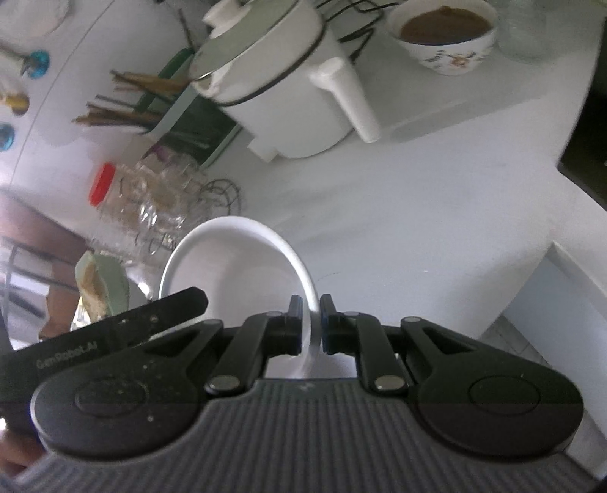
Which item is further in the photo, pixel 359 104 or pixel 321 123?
pixel 321 123

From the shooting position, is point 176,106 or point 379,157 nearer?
point 379,157

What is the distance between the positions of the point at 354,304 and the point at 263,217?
176mm

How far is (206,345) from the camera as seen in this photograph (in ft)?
0.24

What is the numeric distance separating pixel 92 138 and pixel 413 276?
1.902ft

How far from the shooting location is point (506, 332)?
2.330 feet

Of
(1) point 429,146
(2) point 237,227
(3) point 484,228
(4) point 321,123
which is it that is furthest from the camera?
(4) point 321,123

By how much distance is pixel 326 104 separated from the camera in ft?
0.96

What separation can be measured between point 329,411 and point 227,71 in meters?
0.27

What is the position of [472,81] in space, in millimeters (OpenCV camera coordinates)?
(213, -193, 273)

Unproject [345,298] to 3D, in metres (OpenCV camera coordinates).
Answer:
(0.040, 0.067, 0.278)

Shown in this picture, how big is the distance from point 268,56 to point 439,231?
0.23 metres

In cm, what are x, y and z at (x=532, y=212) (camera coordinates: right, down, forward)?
(21.4, -1.9, 20.2)

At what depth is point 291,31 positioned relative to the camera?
8.49 inches

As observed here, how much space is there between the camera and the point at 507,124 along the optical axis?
23.7 centimetres

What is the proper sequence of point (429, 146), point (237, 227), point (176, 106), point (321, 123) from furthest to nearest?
point (176, 106) > point (321, 123) > point (429, 146) > point (237, 227)

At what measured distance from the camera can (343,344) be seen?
94 mm

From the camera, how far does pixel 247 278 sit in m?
0.17

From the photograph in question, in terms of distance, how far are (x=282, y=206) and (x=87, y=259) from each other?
0.33 meters

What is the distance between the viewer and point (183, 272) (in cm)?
16.3

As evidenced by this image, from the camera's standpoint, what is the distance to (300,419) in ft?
0.15

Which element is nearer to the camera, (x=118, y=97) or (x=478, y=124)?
(x=478, y=124)

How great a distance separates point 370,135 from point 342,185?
0.07 meters
